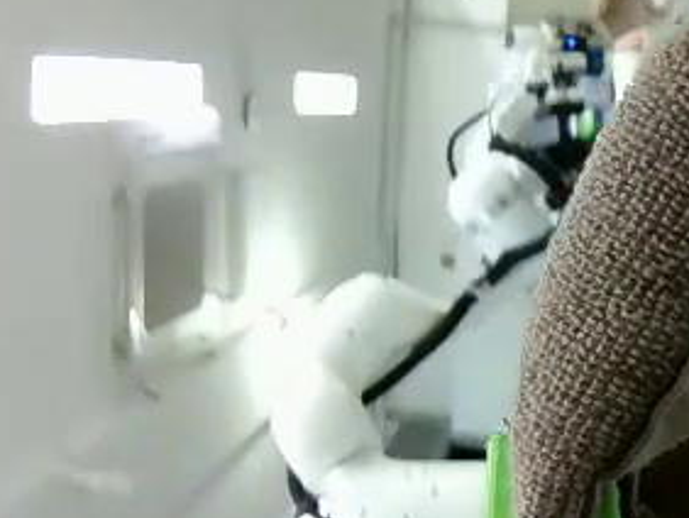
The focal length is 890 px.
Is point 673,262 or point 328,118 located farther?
point 328,118

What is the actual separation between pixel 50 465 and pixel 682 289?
2.758 metres

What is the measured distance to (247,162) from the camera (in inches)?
151.80

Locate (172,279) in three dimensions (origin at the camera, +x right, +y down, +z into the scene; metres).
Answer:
(-0.644, 0.079, 3.296)

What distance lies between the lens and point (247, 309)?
3975mm

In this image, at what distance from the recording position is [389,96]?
537.8 cm

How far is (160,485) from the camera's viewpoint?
3.260 metres

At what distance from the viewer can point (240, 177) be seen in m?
3.804

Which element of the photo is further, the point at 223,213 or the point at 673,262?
the point at 223,213

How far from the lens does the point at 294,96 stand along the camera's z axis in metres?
4.271

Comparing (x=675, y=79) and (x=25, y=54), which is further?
(x=25, y=54)

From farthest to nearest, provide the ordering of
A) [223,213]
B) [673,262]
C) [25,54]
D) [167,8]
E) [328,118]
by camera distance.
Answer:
[328,118], [223,213], [167,8], [25,54], [673,262]

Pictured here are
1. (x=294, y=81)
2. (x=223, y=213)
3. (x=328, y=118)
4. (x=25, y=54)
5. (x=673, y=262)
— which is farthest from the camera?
(x=328, y=118)

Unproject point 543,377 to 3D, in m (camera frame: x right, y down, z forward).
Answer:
(0.025, 0.015, 0.111)

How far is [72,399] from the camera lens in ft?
8.908

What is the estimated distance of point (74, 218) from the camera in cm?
269.1

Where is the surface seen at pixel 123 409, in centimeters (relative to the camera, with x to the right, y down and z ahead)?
(-77.1, 51.2, 300.3)

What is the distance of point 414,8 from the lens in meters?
5.322

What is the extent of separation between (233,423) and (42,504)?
4.456ft

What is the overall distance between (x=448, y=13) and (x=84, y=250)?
10.680 ft

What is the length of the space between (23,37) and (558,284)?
252.1 cm

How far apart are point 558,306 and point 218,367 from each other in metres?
3.677

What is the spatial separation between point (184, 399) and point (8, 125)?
143.3 centimetres
